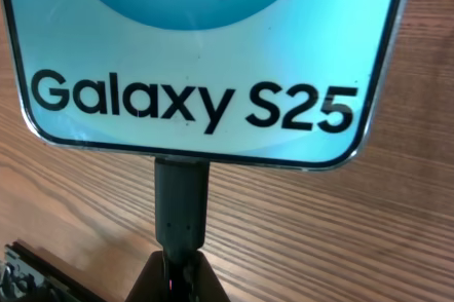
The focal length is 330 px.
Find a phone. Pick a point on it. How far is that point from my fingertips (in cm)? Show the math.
Where the fingertips would meet: at (177, 266), depth: about 9.5 cm
Phone: at (210, 59), depth: about 6.1 cm
Forward = object depth - fingertip depth = 6.1 - 9.5 = -3.4 cm
Right of the fingertips: about 0.6 cm
Down from the fingertips: about -5.0 cm
Straight-line distance = sqrt(forward^2 + right^2 + down^2) = sqrt((-3.4)^2 + 0.6^2 + (-5.0)^2) = 6.1 cm
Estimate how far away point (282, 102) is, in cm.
6.2
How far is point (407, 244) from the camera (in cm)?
24.4
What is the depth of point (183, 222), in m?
0.08
